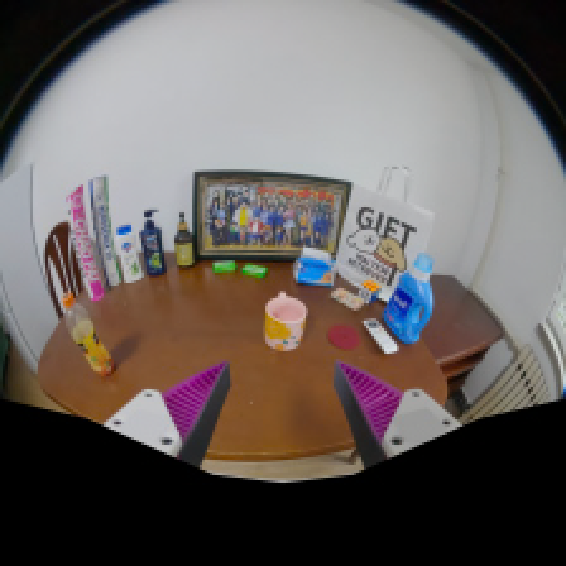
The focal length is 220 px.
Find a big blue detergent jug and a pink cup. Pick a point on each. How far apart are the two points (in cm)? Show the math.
Big blue detergent jug: at (408, 312), depth: about 54.3 cm
Pink cup: at (279, 309), depth: about 54.9 cm
Offset in the image plane: about 35.8 cm
Depth offset = 54.9 - 54.3 = 0.6 cm
Total distance = sqrt(offset in the image plane^2 + depth offset^2) = sqrt(35.8^2 + 0.6^2) = 35.8 cm
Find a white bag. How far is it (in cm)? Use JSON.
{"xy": [382, 236], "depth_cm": 66.6}
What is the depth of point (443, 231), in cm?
103.2
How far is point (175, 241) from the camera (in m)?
0.718
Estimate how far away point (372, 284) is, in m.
0.718
